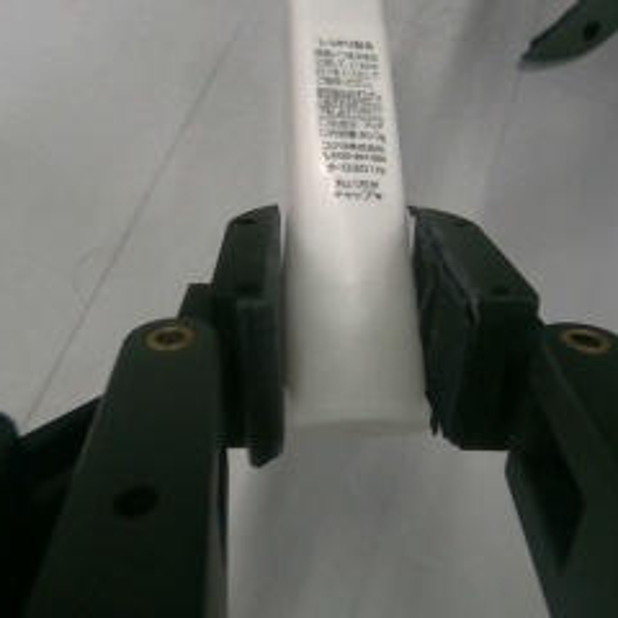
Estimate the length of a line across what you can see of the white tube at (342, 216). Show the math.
Actual size ≈ 1.8 cm
Edges: (287, 216), (405, 216)
Size in pixels = 405 - 287 = 118 px
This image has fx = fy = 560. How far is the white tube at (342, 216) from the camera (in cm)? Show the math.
Distance = focal length · actual size / size in pixels = 560 · 1.8 / 118 = 8.5 cm
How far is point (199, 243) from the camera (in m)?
0.157
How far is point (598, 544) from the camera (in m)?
0.052
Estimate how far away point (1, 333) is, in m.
0.144
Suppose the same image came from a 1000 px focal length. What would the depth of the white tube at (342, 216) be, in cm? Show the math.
Distance = focal length · actual size / size in pixels = 1000 · 1.8 / 118 = 15.3 cm
